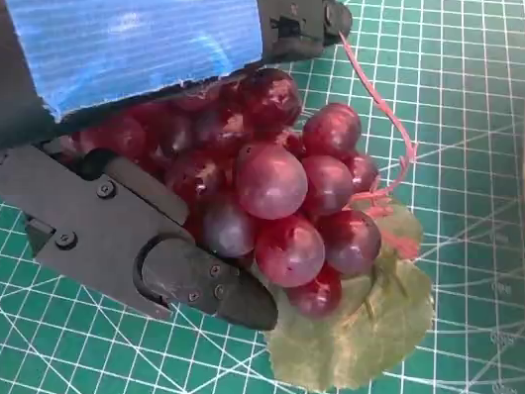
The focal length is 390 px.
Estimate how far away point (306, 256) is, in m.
0.11
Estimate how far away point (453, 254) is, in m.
0.14
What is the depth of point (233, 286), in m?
0.10
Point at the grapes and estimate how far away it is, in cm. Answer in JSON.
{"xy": [272, 192], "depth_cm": 10.2}
